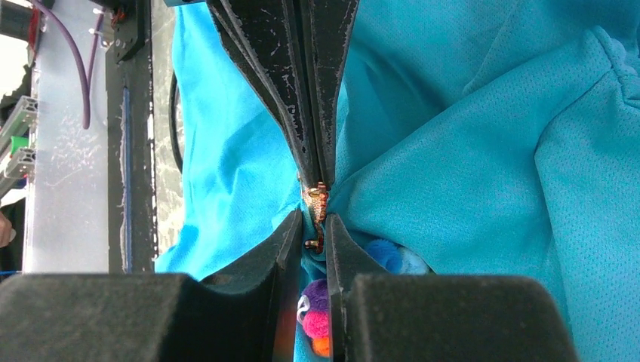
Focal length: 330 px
[INFO] estimated 3D distance, point (x=408, y=85) to point (x=360, y=241): 91 mm
[INFO] range point (x=195, y=108) to point (x=387, y=232): 253 mm
[INFO] Euclidean point (x=107, y=250)–point (x=351, y=78): 411 mm
[INFO] which nearer point (x=360, y=241) or point (x=351, y=78): point (x=360, y=241)
[INFO] point (x=195, y=108) camera range: 319 mm
